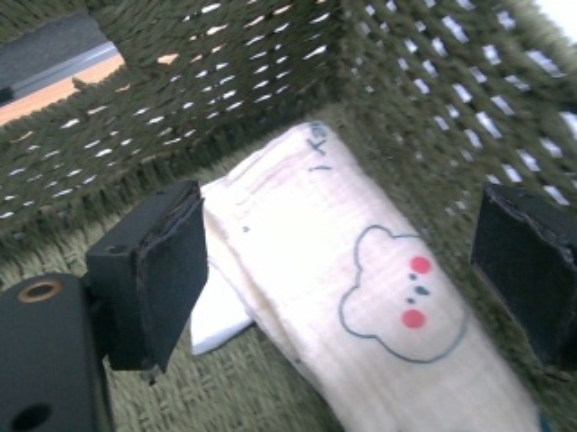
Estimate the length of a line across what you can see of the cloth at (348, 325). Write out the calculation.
Real size ≈ 7.8 cm
Edges: (295, 365), (435, 263)
Size in the image = √((435 − 295)² + (365 − 263)²) = 173 px
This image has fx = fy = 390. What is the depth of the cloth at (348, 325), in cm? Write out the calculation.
Depth = focal length × real size / size in the image = 390 × 7.8 / 173 = 17.6 cm
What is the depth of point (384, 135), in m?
0.19
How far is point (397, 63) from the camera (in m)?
0.15
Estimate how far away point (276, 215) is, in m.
0.19
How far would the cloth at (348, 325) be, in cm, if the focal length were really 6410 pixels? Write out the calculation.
Depth = focal length × real size / size in the image = 6410 × 7.8 / 173 = 289.0 cm
